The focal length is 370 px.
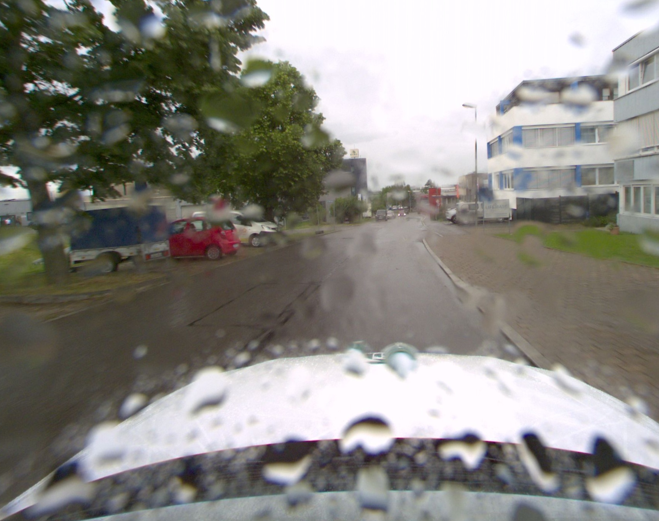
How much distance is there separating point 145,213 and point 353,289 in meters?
6.95

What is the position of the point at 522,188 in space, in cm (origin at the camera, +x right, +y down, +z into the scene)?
(1502, -540, 2684)

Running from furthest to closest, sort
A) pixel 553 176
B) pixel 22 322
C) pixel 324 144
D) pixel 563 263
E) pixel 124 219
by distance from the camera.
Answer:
1. pixel 553 176
2. pixel 324 144
3. pixel 124 219
4. pixel 563 263
5. pixel 22 322

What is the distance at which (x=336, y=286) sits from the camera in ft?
25.8

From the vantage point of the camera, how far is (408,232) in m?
25.8

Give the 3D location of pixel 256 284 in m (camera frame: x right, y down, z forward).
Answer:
(-1.56, 0.49, 8.64)

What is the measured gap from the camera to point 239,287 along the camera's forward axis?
8.36 metres

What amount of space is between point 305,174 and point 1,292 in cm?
1166

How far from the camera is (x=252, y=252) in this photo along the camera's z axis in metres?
15.6

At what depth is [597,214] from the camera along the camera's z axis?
2273cm

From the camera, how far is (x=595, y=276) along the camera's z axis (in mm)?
6732

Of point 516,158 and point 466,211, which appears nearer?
point 516,158

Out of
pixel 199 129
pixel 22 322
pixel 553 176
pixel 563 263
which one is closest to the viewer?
pixel 22 322

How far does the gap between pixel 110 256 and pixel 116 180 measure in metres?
2.70

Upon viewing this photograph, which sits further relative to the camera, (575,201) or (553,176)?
(553,176)

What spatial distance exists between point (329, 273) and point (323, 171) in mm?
12519

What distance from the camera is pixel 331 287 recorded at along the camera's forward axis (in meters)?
7.96

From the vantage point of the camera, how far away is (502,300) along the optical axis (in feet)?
19.1

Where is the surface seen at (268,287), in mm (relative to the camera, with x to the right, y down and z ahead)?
(-1201, 518, 7963)

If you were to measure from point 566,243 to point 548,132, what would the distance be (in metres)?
16.7

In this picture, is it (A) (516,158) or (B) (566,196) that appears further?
(A) (516,158)

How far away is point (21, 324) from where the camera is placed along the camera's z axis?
6.25 meters

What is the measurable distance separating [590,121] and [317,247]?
23.7 metres
